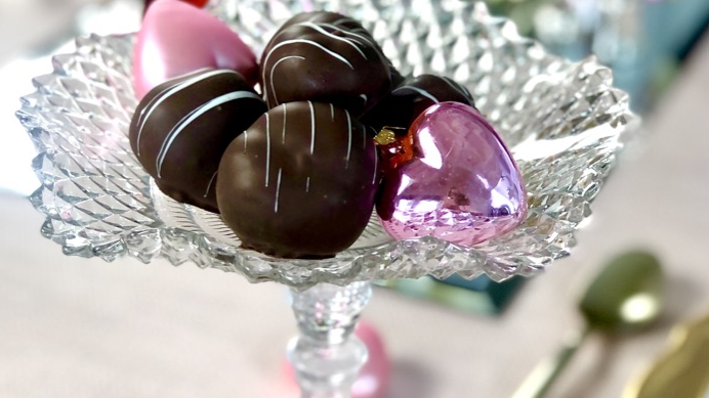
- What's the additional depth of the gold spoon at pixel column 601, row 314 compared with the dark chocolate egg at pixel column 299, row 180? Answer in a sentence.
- Behind the dark chocolate egg at pixel column 299, row 180, at a greater camera distance, sits the gold spoon at pixel column 601, row 314, by 190 mm.
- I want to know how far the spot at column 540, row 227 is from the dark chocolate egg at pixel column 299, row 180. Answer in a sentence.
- The dark chocolate egg at pixel column 299, row 180 lies at a distance from the spot at column 540, row 227 of about 68 mm.
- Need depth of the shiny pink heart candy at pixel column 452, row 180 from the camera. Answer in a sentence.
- Measured from the camera, the shiny pink heart candy at pixel column 452, row 180 is 483 mm away.
